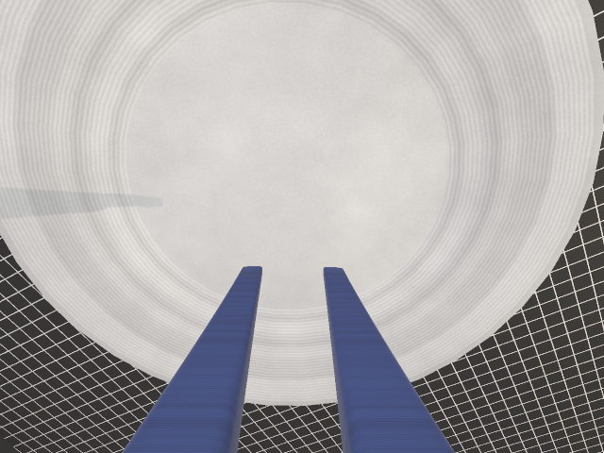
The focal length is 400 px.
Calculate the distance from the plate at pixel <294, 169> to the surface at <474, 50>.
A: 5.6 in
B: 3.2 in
B
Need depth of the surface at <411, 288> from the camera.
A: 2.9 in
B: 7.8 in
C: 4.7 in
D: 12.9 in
B
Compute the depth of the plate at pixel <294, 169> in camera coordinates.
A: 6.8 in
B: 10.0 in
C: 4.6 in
A
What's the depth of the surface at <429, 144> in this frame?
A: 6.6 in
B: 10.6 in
A
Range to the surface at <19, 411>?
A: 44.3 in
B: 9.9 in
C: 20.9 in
B
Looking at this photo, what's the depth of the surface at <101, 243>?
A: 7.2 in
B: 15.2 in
A
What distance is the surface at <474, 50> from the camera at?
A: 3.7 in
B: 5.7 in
B
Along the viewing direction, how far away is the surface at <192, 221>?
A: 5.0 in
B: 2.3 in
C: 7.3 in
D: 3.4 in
C
